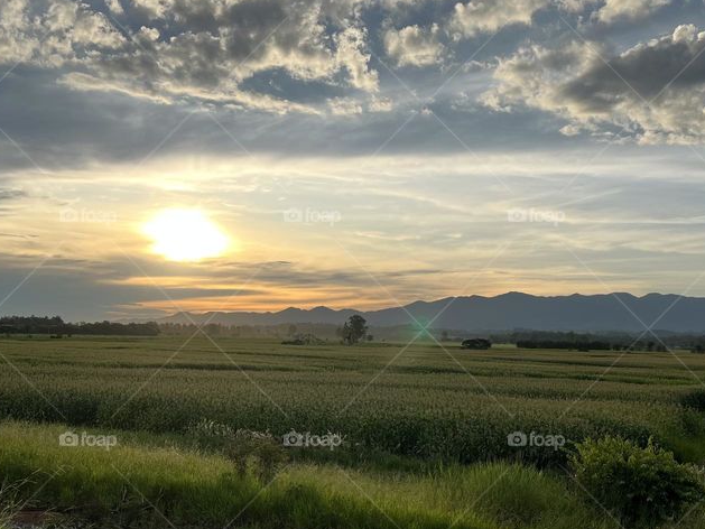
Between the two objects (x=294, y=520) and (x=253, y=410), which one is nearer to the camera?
(x=294, y=520)

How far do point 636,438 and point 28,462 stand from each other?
19.2m

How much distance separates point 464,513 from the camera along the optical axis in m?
11.5

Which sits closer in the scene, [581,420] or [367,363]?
[581,420]

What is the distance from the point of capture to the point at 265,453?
43.2ft

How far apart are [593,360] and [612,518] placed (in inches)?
2292

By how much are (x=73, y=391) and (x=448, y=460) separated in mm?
14711

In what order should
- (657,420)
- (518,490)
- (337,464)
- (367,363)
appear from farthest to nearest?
1. (367,363)
2. (657,420)
3. (337,464)
4. (518,490)

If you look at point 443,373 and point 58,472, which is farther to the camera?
point 443,373

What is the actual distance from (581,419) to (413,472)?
868 cm

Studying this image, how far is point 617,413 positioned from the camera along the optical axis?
27256mm

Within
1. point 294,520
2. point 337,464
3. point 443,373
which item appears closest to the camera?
point 294,520

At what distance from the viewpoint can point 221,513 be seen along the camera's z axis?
37.4 feet

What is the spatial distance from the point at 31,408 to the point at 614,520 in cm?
2088

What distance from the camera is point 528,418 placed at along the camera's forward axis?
2377cm

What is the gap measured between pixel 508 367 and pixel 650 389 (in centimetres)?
1439

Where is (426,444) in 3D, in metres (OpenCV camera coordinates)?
(2.20, 5.46, 21.57)

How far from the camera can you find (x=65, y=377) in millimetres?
33027

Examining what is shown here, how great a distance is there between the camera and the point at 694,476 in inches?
499

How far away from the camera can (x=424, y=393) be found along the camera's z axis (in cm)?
3093

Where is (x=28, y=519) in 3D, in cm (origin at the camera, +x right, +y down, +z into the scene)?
(-545, 430, 1140)

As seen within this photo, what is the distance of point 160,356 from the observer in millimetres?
54752

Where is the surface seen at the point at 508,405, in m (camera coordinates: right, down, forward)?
(5.77, 5.29, 26.94)
